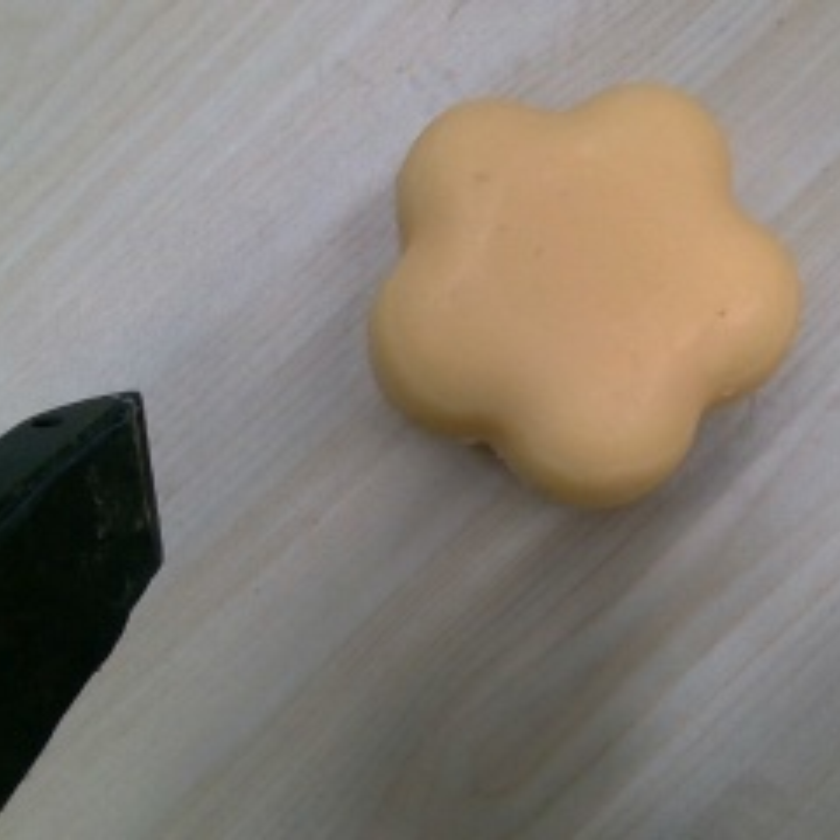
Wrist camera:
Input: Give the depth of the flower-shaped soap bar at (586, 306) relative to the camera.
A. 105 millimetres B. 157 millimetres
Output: A.
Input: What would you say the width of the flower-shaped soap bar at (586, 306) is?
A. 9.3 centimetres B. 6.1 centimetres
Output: B.
